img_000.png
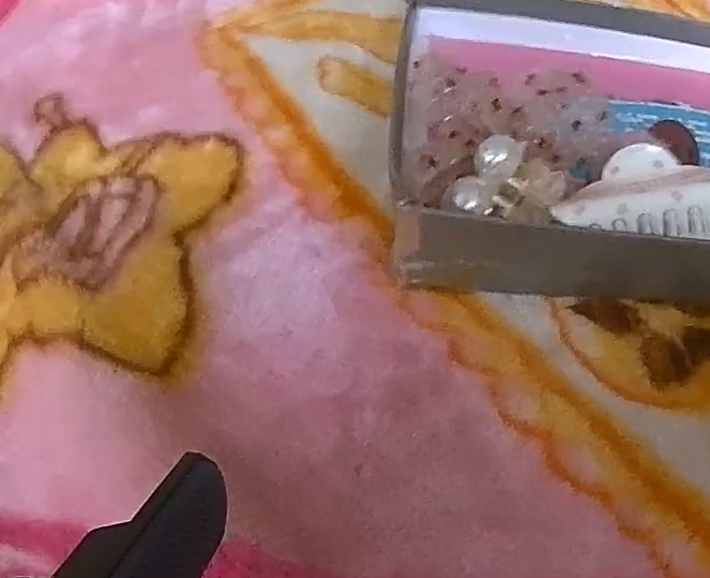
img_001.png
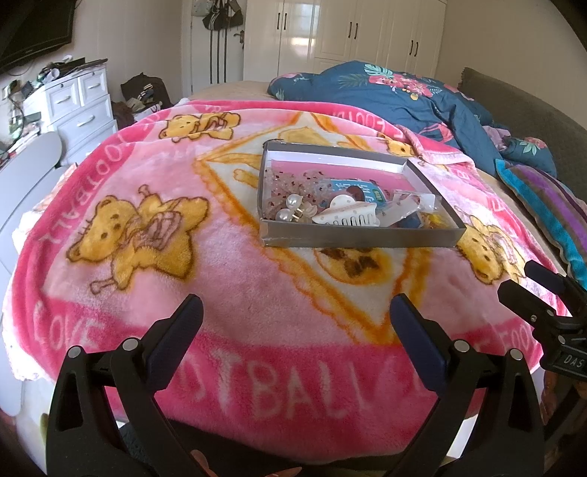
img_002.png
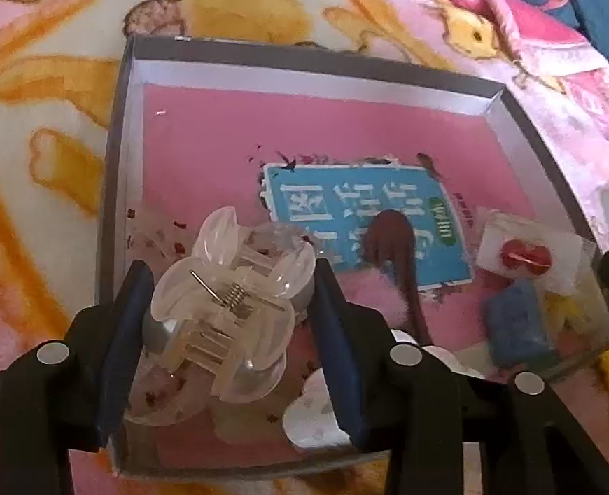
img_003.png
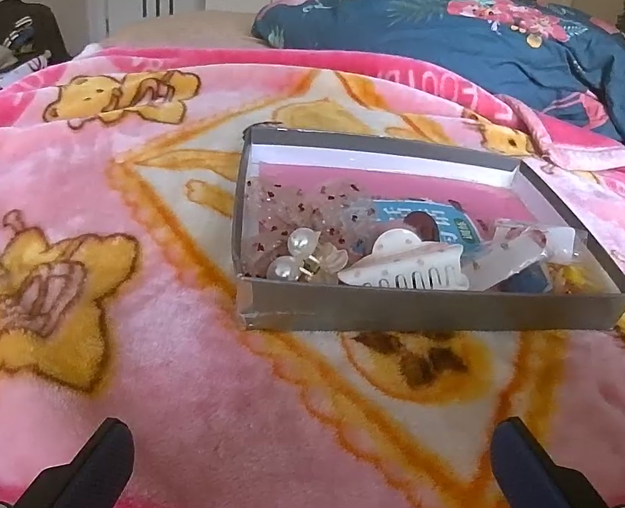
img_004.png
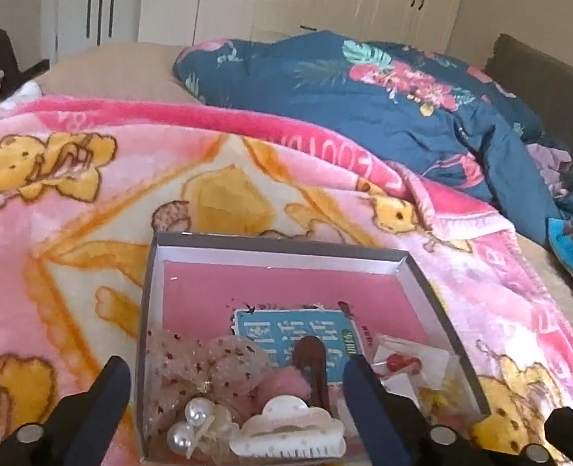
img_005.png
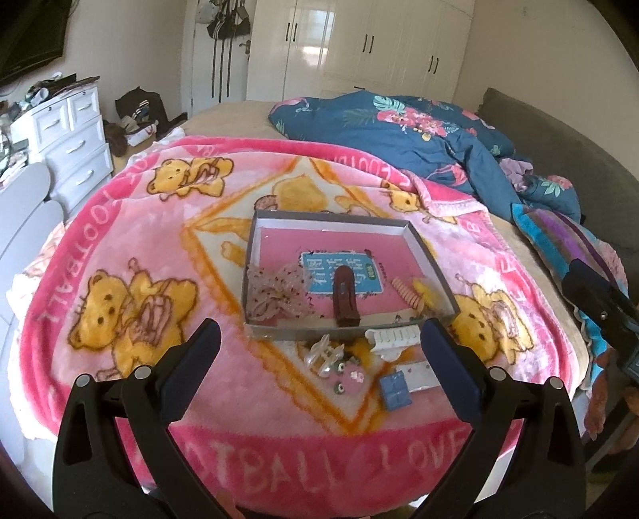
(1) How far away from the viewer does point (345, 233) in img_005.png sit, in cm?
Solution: Somewhere near 46.6 centimeters.
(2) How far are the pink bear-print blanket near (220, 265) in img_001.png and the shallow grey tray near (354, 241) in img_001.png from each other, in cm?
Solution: About 15.6 centimeters.
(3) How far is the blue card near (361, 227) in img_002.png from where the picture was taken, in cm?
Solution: Estimated at 23.9 centimeters.
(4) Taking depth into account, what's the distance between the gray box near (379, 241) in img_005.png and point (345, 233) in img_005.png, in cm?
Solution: 6.8 centimeters or so.
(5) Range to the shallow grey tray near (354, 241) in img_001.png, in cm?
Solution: Roughly 26.8 centimeters from the viewpoint.
